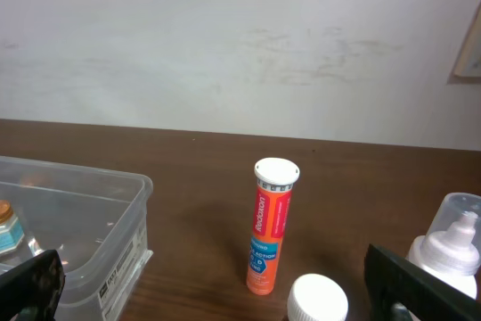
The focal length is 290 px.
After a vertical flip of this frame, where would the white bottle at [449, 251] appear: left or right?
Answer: right
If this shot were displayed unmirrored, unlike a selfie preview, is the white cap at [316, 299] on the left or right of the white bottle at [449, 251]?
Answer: left
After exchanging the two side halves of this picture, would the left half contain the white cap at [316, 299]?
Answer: yes
